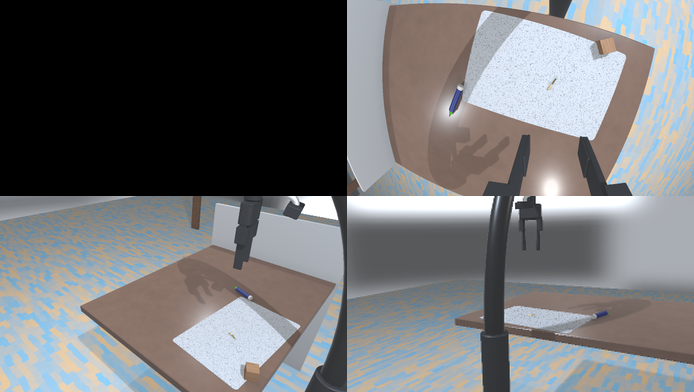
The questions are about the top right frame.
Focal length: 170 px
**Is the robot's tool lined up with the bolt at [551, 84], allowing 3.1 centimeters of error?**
Yes.

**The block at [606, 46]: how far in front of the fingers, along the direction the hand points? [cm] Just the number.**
23.0

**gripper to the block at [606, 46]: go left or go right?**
right

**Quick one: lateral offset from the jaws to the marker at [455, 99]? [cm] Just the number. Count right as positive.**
-26.5

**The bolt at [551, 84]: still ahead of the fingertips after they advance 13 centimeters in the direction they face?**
Yes.

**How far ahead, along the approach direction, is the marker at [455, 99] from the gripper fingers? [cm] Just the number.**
24.9

